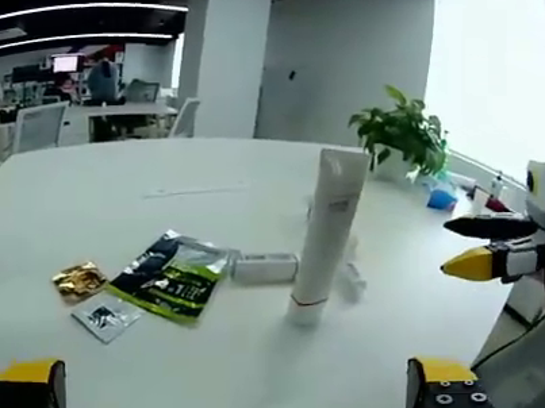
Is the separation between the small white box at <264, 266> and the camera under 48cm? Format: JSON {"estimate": true}
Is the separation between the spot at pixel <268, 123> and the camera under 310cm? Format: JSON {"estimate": false}
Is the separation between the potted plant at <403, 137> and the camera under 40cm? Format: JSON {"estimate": false}
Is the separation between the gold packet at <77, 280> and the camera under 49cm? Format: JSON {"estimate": true}
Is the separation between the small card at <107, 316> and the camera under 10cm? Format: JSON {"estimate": false}
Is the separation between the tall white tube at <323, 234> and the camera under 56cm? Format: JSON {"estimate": true}
